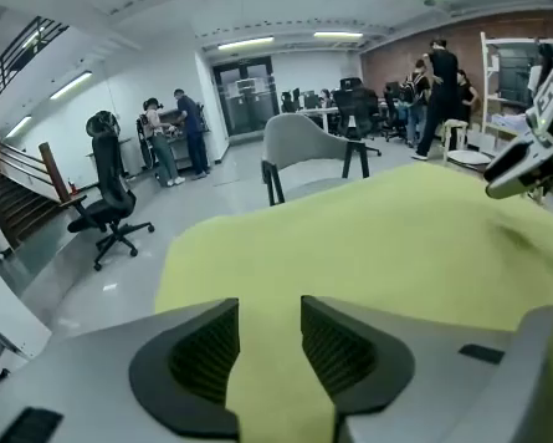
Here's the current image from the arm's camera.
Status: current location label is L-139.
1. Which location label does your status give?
L-139.
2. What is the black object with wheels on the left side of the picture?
An office chair.
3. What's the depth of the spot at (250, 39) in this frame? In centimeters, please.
It's 288 cm away.
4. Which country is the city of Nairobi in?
Nairobi is in Kenya.
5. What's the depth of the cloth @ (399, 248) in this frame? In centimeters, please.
Around 21 cm.
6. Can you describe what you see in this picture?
My gripper is over a surface covered in yellow-green cloth, with chairs, desks and several people in a bright indoor workspace beyond it.
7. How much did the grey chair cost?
I can't tell from the photo.
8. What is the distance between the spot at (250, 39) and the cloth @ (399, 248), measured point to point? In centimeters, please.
471 cm or so.
